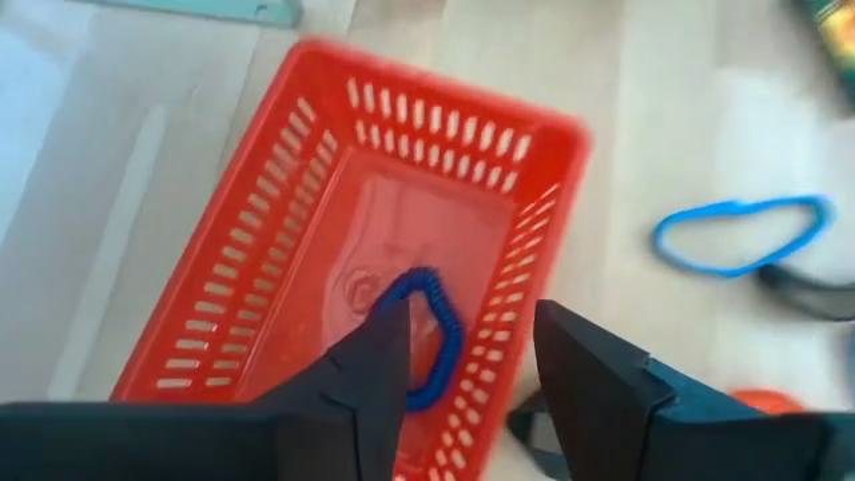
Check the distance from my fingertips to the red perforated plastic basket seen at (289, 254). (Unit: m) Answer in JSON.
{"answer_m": 0.111}

